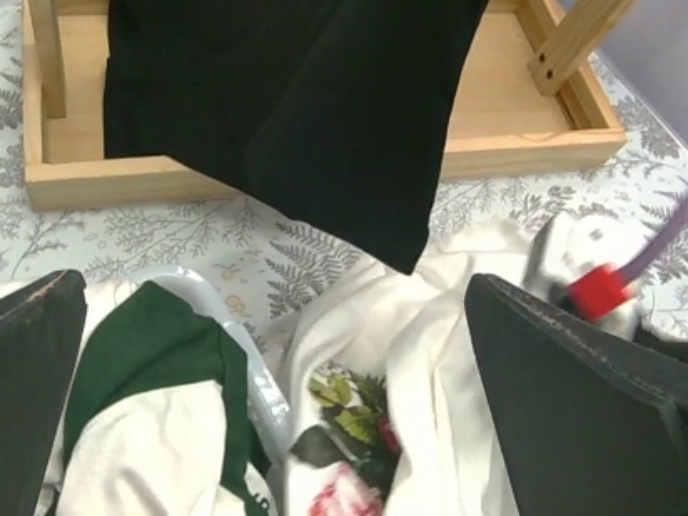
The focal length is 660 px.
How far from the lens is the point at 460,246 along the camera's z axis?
2.005 ft

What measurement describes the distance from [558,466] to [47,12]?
0.479 meters

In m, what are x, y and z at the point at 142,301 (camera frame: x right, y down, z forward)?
(-0.109, 0.024, 0.349)

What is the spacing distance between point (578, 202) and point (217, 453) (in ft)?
1.596

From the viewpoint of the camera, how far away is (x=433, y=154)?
0.302m

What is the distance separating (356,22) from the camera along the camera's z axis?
0.955 feet

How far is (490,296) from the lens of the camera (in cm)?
14.2

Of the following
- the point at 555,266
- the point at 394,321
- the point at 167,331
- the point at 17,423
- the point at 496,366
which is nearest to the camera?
the point at 17,423

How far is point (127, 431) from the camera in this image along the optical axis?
0.308 m

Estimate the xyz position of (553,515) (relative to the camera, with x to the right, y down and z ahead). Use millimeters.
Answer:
(33, 41, 112)

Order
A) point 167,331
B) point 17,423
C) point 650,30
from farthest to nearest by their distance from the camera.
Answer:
point 650,30 → point 167,331 → point 17,423

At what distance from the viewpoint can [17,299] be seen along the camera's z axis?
116 millimetres

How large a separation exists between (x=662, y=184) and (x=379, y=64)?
1.798 ft

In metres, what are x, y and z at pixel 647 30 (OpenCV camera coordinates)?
(0.362, -0.272, 0.797)

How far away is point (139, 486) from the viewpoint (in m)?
0.302

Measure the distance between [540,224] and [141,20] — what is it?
1.427 ft

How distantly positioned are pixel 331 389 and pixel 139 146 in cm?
27.6

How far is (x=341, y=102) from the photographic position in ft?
1.044

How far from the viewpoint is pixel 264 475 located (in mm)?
394

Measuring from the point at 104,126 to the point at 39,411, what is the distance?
493mm

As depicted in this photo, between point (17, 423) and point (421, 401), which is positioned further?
point (421, 401)

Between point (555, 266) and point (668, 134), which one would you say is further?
point (668, 134)

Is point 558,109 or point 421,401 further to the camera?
point 558,109
